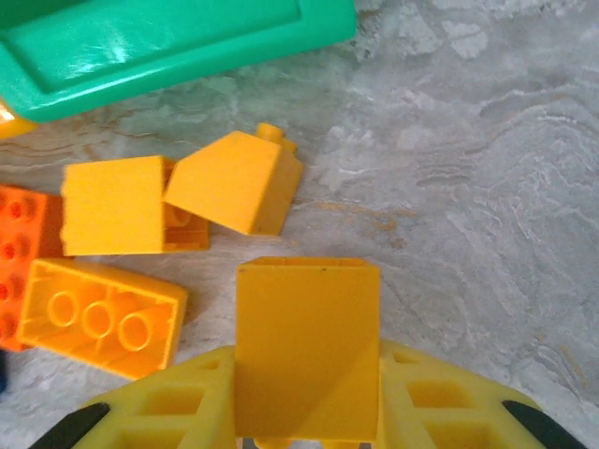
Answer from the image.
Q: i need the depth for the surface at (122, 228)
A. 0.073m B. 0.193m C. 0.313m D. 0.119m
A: D.
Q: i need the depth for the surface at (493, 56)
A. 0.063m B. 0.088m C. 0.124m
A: C.
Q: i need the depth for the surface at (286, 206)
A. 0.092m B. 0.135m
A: B.
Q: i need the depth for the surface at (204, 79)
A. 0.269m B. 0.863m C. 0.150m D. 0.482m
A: C.
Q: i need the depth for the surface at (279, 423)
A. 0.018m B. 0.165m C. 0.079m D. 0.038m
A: C.
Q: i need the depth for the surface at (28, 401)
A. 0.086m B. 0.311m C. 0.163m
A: C.
